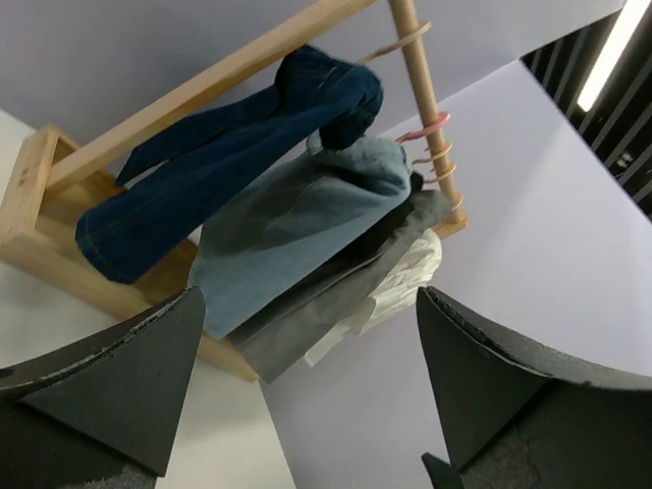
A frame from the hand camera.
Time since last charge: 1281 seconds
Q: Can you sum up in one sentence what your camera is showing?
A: Several garments in blue, black, grey and white hang from a light-coloured rack, with my dark gripper fingers in the foreground.
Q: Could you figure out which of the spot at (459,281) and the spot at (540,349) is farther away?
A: spot at (459,281)
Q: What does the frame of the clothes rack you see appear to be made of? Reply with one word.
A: Wood
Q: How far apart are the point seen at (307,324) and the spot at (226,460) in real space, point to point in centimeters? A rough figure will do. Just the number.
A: 30
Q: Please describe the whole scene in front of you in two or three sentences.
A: I see a small clothes rack, tilted in my view, with dark blue, lighter blue, black, grey and white garments hanging from its rail. Behind it is a plain pale wall, and a bright strip light shows at the upper right. My two dark gripper fingers reach in from the bottom of the view.
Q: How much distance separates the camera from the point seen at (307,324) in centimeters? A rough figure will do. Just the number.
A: 53
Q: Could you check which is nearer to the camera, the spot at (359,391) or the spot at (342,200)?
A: spot at (342,200)
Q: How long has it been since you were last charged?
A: 1281 seconds
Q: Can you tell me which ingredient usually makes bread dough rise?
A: Yeast
